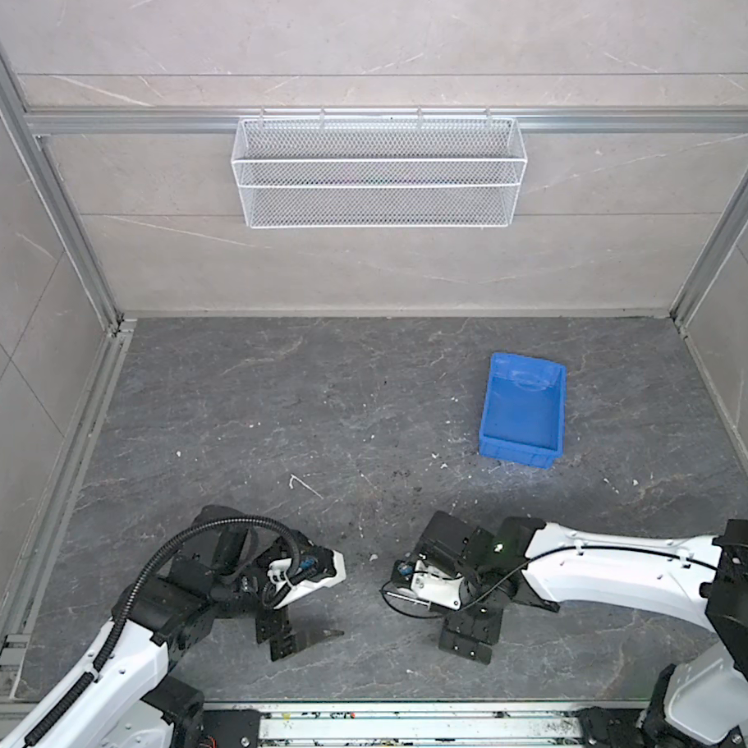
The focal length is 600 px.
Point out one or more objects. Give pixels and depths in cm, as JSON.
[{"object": "aluminium mounting rail", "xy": [378, 745], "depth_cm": 76.1}, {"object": "blue plastic bin", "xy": [523, 398], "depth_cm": 109.9}, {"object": "white wire mesh basket", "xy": [283, 183], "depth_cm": 95.9}]
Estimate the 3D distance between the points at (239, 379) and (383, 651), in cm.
54.9
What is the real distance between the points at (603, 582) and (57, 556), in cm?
79.5
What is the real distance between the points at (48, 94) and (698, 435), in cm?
121.0
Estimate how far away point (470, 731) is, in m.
0.765
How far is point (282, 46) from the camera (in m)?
0.865
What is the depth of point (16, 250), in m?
0.951
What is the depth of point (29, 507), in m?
1.006
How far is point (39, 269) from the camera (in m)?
1.057
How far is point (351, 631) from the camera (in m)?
0.839
